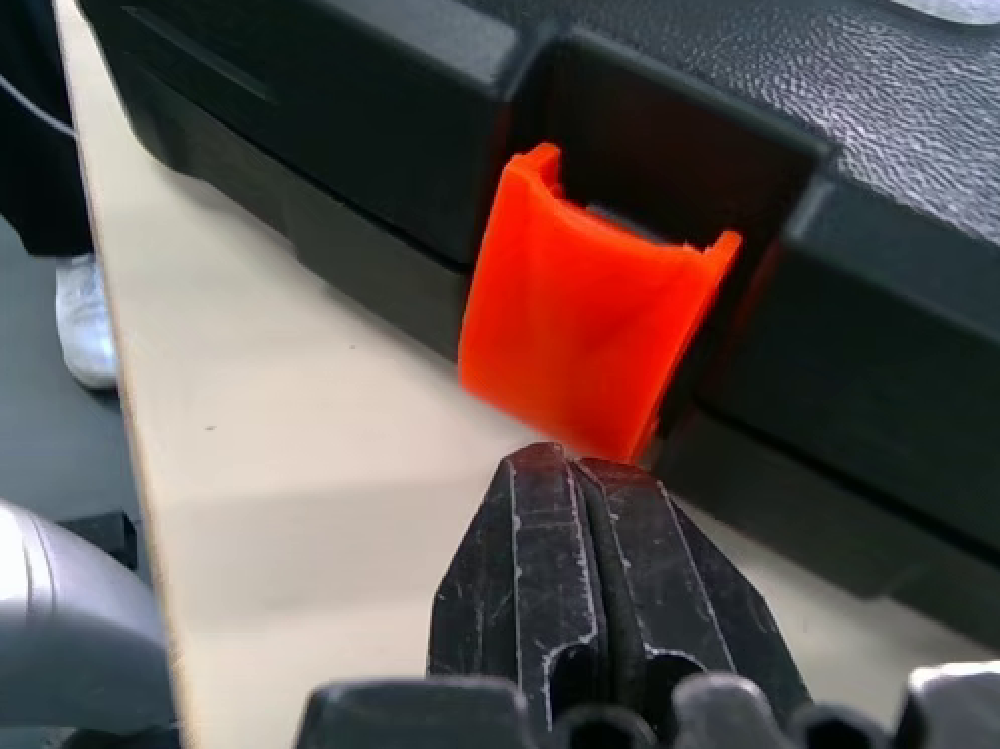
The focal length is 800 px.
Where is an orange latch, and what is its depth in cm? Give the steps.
Position in the image: (587, 336)
Endpoints: (479, 257), (682, 352)
Apparent size = sqrt((682 - 479)^2 + (352 - 257)^2) = 224 px
Physical size ≈ 2.8 cm
Depth = focal length * physical size / apparent size = 800 * 2.8 / 224 = 10.0 cm
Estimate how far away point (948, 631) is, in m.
0.12
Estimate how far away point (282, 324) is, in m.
0.15
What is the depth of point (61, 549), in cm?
35.5
